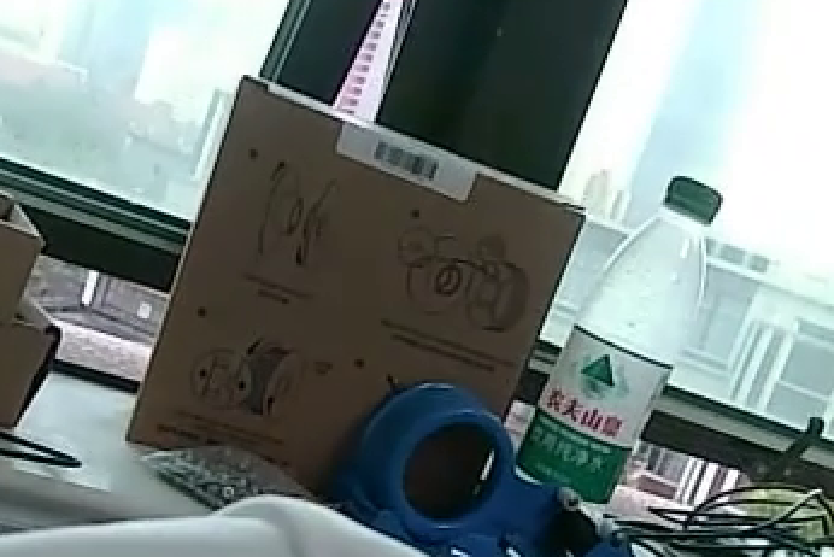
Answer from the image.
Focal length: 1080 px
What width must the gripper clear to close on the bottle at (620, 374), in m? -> Just about 0.058 meters.
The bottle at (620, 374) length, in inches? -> Looks like 6.9 inches.
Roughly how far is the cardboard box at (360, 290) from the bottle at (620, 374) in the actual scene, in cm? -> Roughly 16.7 centimeters in a straight line.
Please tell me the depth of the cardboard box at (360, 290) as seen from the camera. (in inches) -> About 20.2 inches from the camera.
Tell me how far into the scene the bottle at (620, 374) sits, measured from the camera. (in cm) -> Looks like 59.8 centimeters.
